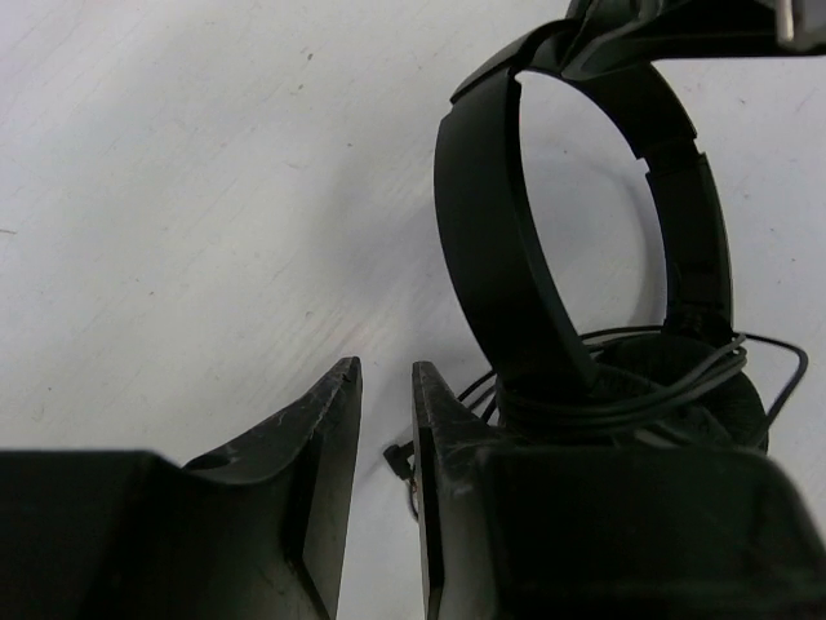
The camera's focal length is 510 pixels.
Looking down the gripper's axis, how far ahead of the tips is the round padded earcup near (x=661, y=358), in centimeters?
around 0.9 cm

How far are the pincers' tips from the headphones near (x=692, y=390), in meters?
around 0.085 m

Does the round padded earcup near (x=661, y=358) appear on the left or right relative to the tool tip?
right

